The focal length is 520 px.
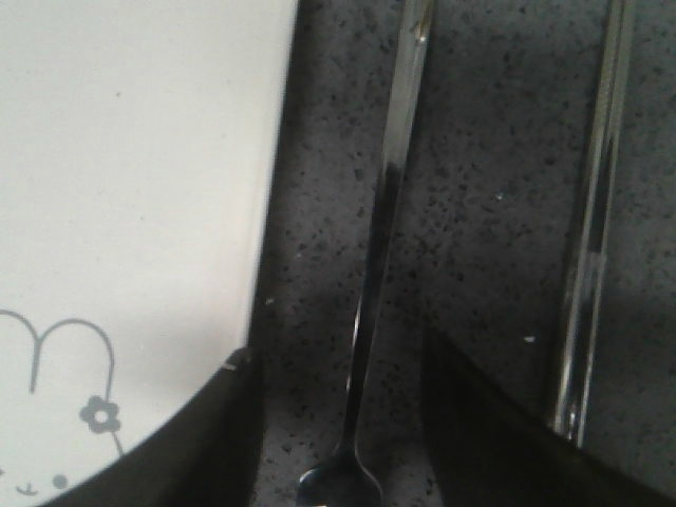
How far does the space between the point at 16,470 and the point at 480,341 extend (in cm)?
14.3

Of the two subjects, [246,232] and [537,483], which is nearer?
[537,483]

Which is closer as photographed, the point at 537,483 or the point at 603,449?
the point at 537,483

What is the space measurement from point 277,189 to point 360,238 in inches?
1.13

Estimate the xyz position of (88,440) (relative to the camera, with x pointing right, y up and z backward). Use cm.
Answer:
(-7.3, -5.9, -15.5)

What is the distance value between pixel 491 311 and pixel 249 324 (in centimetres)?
7.2

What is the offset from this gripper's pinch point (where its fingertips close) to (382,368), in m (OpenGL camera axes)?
(0.011, -0.006, -0.039)

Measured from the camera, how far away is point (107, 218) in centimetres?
15.3

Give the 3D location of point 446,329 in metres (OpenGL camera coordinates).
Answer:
(0.033, -0.026, -0.155)

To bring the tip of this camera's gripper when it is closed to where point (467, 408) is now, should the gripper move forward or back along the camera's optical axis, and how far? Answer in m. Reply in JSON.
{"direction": "back", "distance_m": 0.031}

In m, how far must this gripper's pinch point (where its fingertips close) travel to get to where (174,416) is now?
0.043

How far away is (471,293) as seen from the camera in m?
0.154

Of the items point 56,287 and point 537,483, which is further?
point 56,287

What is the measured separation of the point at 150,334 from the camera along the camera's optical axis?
15.4 centimetres

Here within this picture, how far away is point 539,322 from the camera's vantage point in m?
0.155

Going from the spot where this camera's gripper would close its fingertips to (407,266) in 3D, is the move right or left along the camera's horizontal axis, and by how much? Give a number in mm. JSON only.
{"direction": "right", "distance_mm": 19}

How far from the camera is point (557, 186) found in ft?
0.503

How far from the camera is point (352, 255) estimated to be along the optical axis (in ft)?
0.506

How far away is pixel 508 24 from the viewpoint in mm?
152

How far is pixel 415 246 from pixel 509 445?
0.084m

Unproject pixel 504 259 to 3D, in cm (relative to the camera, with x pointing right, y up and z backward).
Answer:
(5.0, -0.5, -15.4)

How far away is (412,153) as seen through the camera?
0.503ft

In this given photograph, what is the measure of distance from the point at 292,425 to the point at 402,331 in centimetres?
4.3

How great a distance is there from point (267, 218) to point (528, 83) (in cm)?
8.6

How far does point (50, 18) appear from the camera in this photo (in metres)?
0.151
